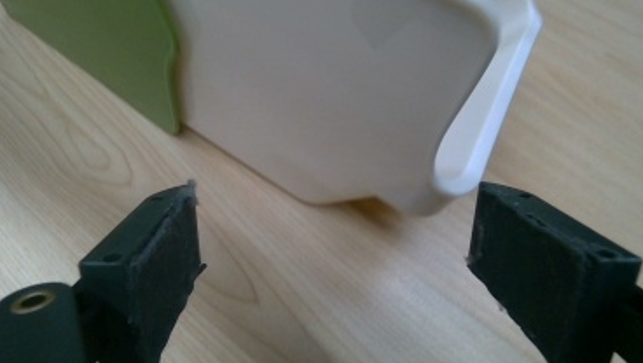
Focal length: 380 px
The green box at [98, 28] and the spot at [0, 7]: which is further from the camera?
Between the green box at [98, 28] and the spot at [0, 7], the greater distance from the camera belongs to the spot at [0, 7].

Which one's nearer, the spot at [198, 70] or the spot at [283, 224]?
Comparing the spot at [198, 70] with the spot at [283, 224], the nearer to the camera is the spot at [198, 70].

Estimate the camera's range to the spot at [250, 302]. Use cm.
The depth at the spot at [250, 302] is 15.1 cm.

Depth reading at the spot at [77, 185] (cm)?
From the lens, the spot at [77, 185] is about 16.2 cm away.

